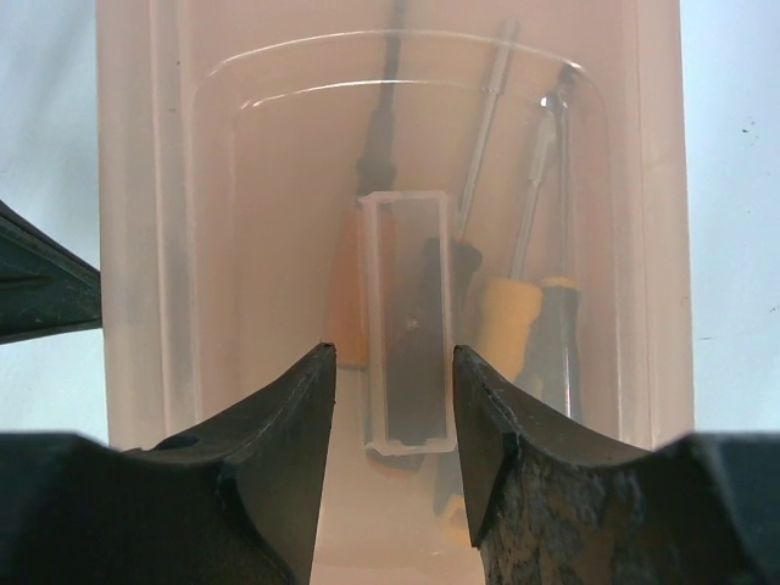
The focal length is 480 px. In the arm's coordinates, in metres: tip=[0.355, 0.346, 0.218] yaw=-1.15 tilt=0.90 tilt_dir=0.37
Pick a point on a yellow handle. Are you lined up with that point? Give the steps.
Yellow handle: at (502, 293)
Where the gripper would land if lowered straight down: (390, 354)
Error right in the image ~ 0.047 m
Error up in the image ~ 0.022 m
Image right, in the arm's axes = (cos(yaw), sin(yaw)) = (cos(-1.15), sin(-1.15)) = (0.408, -0.913)
Image up, in the arm's axes = (-sin(yaw), cos(yaw)) = (0.913, 0.408)
Move = error right * image right + error up * image up = 0.047 * (0.408, -0.913) + 0.022 * (0.913, 0.408) = (0.039, -0.034) m
New position = tip + move = (0.355, 0.346) + (0.039, -0.034) = (0.394, 0.312) m
Distance to move = sqrt(0.039**2 + (-0.034)**2) = 0.052 m
Lined up (within 0.02 m)? 0.052 >= 0.02, so no
